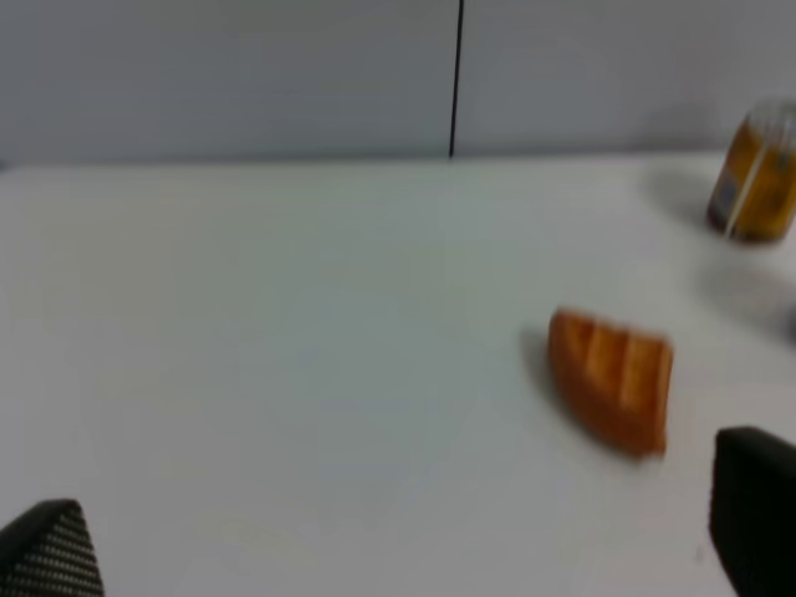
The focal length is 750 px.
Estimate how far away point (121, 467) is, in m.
0.40
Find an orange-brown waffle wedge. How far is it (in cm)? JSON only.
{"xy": [612, 370], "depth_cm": 41.3}
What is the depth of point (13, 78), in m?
0.61
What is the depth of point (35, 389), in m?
0.43
